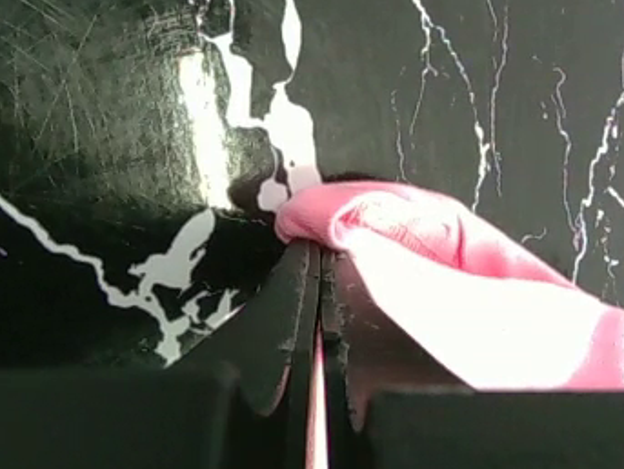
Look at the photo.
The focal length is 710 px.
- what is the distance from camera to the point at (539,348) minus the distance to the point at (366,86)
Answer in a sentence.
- The difference in camera distance, the point at (539,348) minus the point at (366,86), is 4.6 centimeters.
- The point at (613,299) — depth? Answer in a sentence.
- The range from the camera to the point at (613,299) is 26.5 centimeters.
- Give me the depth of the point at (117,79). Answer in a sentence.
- In this image, the depth of the point at (117,79) is roughly 11.7 centimeters.
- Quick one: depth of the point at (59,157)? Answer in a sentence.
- The distance between the lens and the point at (59,157) is 11.4 centimeters.
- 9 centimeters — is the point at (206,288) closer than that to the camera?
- no
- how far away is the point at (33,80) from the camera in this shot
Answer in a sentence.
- The scene depth at the point at (33,80) is 10.8 centimeters.
